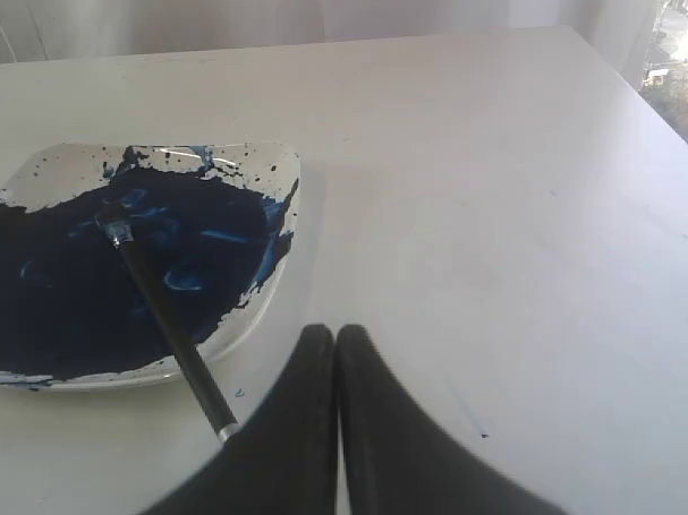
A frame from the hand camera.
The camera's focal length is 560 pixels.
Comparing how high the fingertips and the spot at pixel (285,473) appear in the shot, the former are higher.
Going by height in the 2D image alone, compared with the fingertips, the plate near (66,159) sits higher.
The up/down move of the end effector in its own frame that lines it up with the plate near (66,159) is 4 cm down.
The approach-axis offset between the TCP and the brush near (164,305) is 20 cm.
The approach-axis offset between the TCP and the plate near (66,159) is 36 cm.
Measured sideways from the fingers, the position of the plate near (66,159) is 21 cm to the left.
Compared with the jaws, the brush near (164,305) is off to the left.
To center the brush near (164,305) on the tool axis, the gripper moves 10 cm to the left and 10 cm down.
